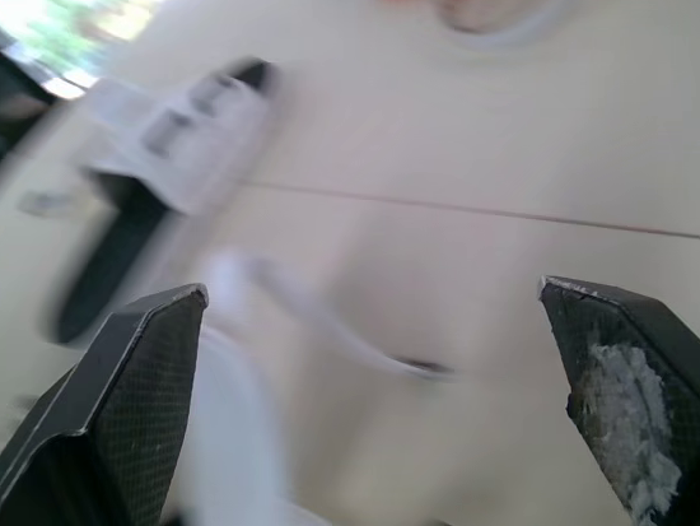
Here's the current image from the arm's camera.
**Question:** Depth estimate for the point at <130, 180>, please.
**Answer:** Looks like 0.354 meters.

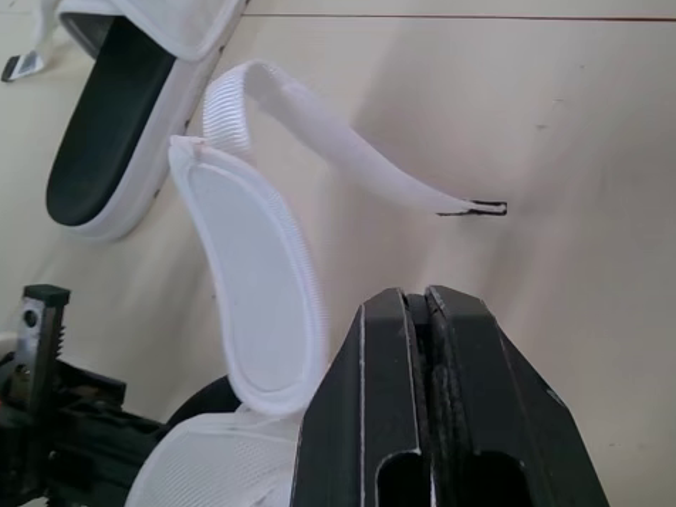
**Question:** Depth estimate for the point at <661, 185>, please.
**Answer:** Looks like 0.159 meters.

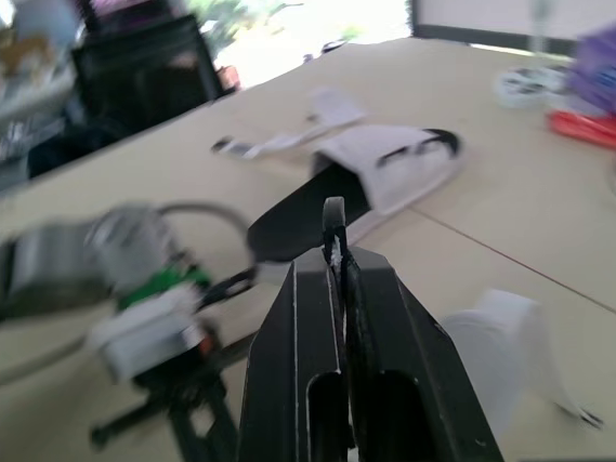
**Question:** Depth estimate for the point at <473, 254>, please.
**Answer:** Looks like 0.351 meters.

